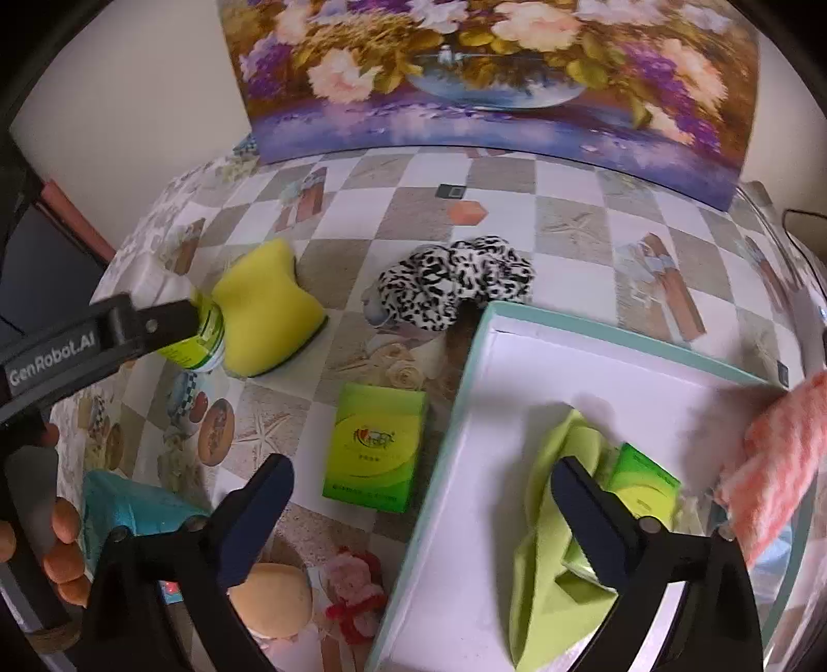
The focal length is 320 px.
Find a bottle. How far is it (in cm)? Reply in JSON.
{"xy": [207, 336], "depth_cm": 19.4}
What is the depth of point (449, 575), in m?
0.140
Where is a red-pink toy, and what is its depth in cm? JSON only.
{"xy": [357, 590], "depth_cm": 12.0}
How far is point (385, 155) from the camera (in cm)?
28.6
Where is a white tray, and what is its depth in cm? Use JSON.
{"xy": [476, 362], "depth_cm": 15.5}
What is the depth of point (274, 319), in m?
0.189
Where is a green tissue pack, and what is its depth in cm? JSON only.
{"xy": [375, 445], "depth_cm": 15.3}
